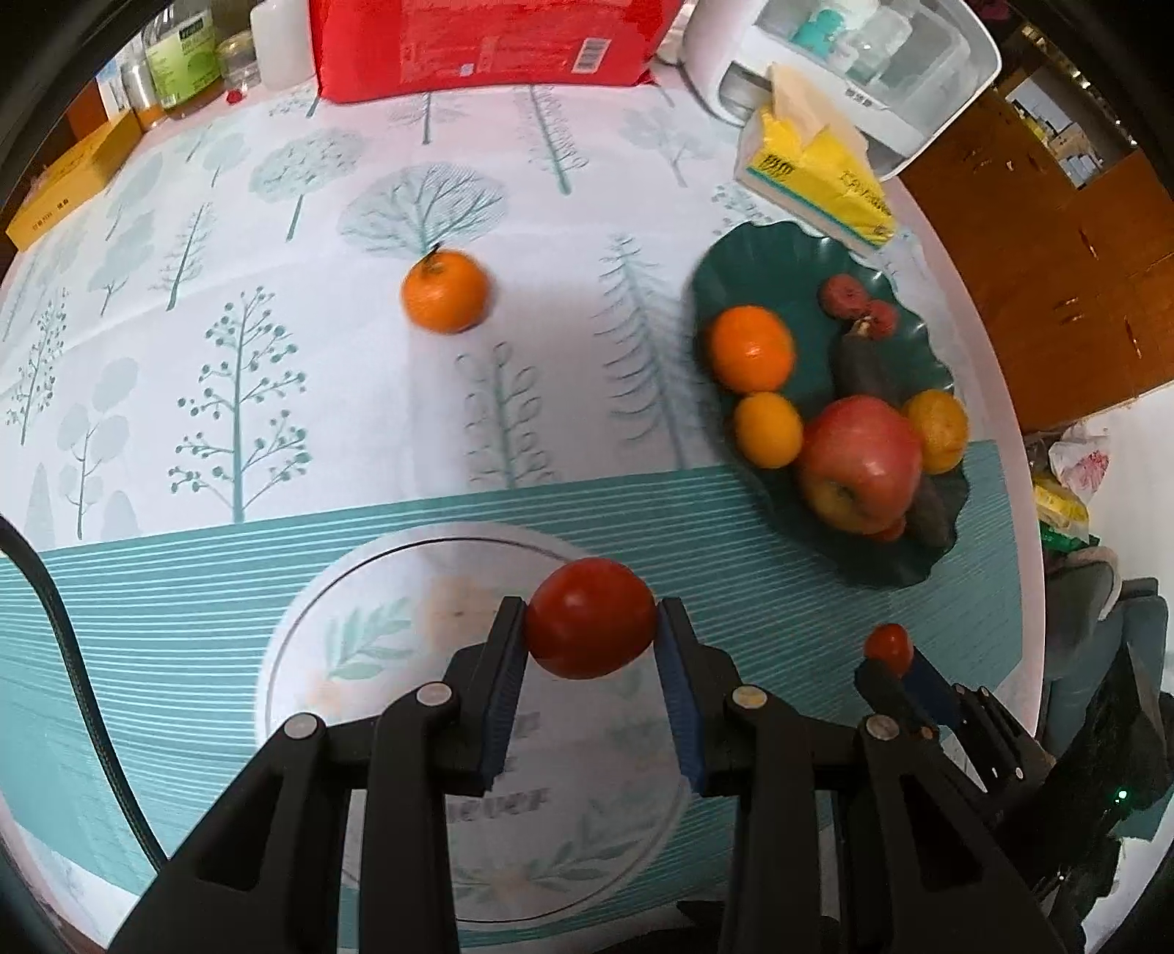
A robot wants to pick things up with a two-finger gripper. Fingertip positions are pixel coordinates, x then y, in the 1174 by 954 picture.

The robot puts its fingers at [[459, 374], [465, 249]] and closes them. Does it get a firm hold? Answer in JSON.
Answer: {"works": true}

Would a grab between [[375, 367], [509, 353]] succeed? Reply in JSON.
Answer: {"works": false, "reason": "misses"}

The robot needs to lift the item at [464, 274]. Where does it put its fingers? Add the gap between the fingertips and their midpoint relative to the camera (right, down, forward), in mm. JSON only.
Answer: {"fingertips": [[383, 313], [510, 301]], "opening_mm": 60, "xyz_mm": [-64, -89, 189]}

